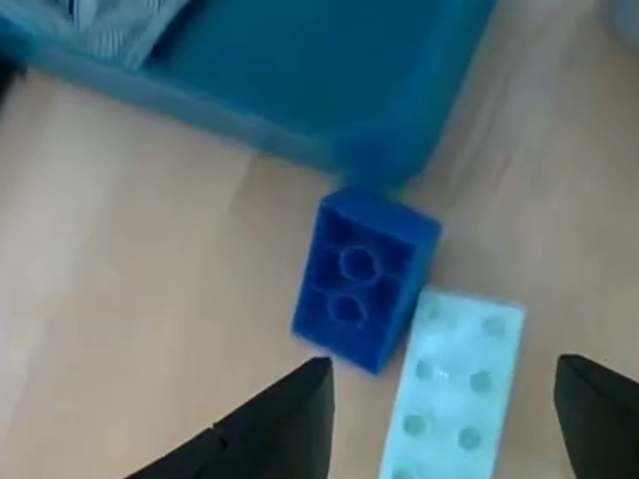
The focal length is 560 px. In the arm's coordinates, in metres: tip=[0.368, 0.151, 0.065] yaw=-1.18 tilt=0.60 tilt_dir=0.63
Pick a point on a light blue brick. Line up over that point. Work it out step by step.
Light blue brick: pixel (437, 474)
Going straight down, the gripper lands at: (454, 384)
Offset right in the picture: about -0.006 m
Offset up in the picture: about -0.026 m
Picture right, in the arm's axes = (cos(yaw), sin(yaw)) = (cos(-1.18), sin(-1.18)) = (0.381, -0.925)
Picture up, in the arm's axes = (-sin(yaw), cos(yaw)) = (0.925, 0.381)
Move = offset right * picture right + offset up * picture up = -0.006 * (0.381, -0.925) + (-0.026) * (0.925, 0.381) = (-0.026, -0.004) m
Goal = tip + move = (0.368, 0.151) + (-0.026, -0.004) = (0.342, 0.147) m
Distance to move = sqrt((-0.026)^2 + (-0.004)^2) = 0.026 m
Already lined up (within 0.02 m)? 0.026 >= 0.02, so no
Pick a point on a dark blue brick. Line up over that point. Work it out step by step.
Dark blue brick: pixel (375, 237)
Going straight down, the gripper lands at: (454, 384)
Offset right in the picture: about -0.021 m
Offset up in the picture: about 0.041 m
Picture right, in the arm's axes = (cos(yaw), sin(yaw)) = (cos(-1.18), sin(-1.18)) = (0.381, -0.925)
Picture up, in the arm's axes = (-sin(yaw), cos(yaw)) = (0.925, 0.381)
Move = offset right * picture right + offset up * picture up = -0.021 * (0.381, -0.925) + 0.041 * (0.925, 0.381) = (0.030, 0.035) m
Goal = tip + move = (0.368, 0.151) + (0.030, 0.035) = (0.398, 0.186) m
Distance to move = sqrt(0.030^2 + 0.035^2) = 0.046 m
Already lined up (within 0.02 m)? 0.046 >= 0.02, so no
